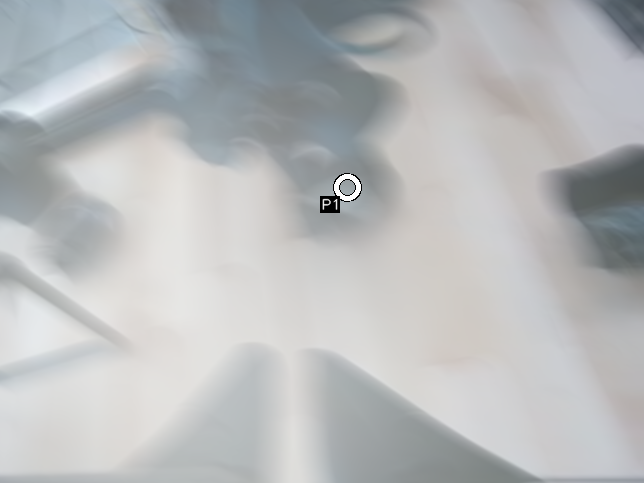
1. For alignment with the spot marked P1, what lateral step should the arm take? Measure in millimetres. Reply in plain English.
The side-to-side move that centers the gripper on the spot marked P1 is 69 mm to the right.
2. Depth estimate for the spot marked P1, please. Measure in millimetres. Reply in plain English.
The camera is separated from the spot marked P1 by 418 mm.
